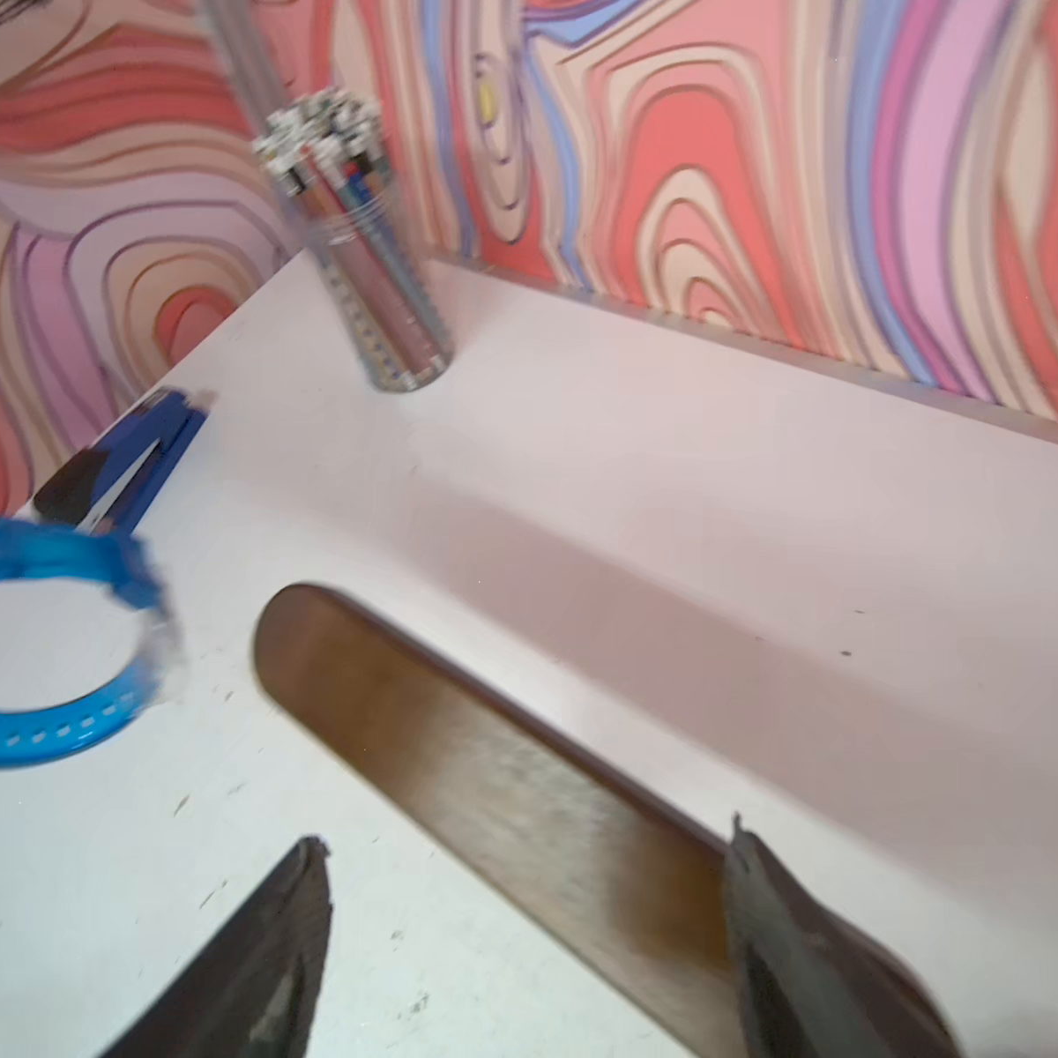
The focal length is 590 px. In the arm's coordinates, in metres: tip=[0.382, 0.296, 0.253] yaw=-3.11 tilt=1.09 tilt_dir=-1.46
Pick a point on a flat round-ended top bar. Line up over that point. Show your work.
Flat round-ended top bar: at (447, 732)
Spot straight below the gripper: (580, 916)
Offset right in the picture ≈ -0.043 m
Offset up in the picture ≈ 0.047 m
Picture right, in the arm's axes = (cos(yaw), sin(yaw)) = (cos(-3.11), sin(-3.11)) = (-1.000, -0.032)
Picture up, in the arm's axes = (-sin(yaw), cos(yaw)) = (0.032, -1.000)
Move = offset right × picture right + offset up × picture up = -0.043 × (-1.000, -0.032) + 0.047 × (0.032, -1.000) = (0.045, -0.046) m
New position = tip + move = (0.382, 0.296) + (0.045, -0.046) = (0.427, 0.250) m
Length of the move = √(0.045² + (-0.046)²) = 0.064 m
Lined up already (within 0.02 m)? 0.064 ≥ 0.02, so no
